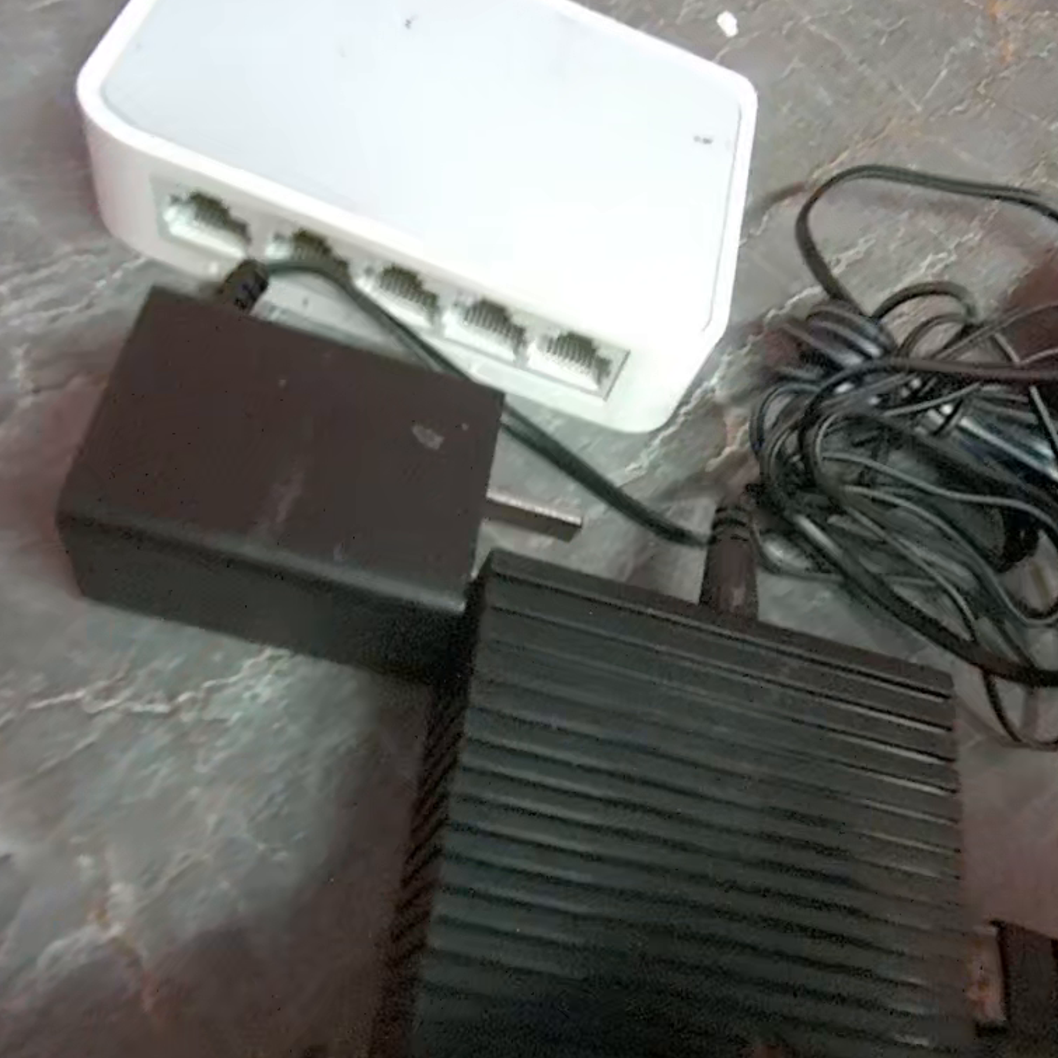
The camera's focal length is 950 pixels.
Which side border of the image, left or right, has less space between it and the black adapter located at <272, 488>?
left
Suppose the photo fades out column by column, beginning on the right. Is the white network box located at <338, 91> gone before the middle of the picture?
no
